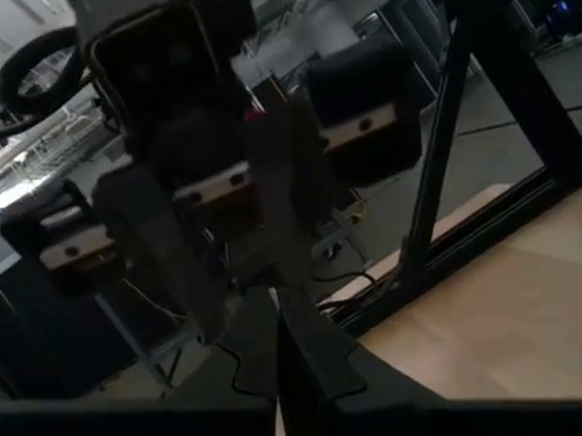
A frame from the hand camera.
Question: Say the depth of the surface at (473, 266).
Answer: 512 mm

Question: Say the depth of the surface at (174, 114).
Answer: 183 mm

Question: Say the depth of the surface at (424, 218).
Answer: 524 mm

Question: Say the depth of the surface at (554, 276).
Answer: 411 mm

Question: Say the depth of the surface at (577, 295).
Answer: 371 mm

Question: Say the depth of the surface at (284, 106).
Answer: 169 mm

